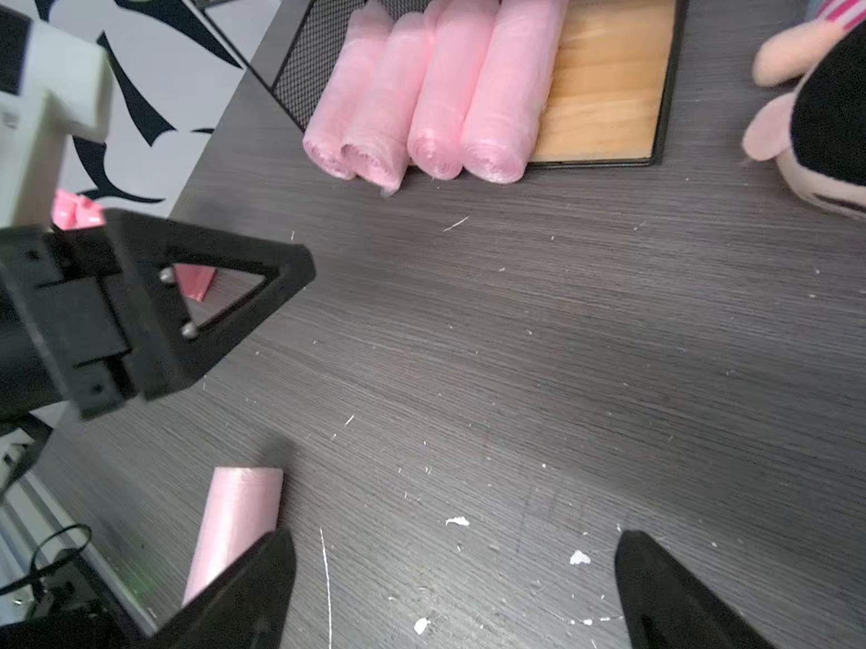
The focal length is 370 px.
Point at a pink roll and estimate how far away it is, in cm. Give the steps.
Position in the image: (501, 128)
Opposite edges: (479, 78), (547, 95)
Size in the image = √((547 − 479)² + (95 − 78)²) = 70 px
Actual size ≈ 5.0 cm
Depth = focal length × actual size ÷ size in the image = 370 × 5.0 ÷ 70 = 26.4 cm
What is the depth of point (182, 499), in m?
0.339
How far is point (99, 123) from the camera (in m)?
0.168
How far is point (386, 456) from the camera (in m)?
0.274
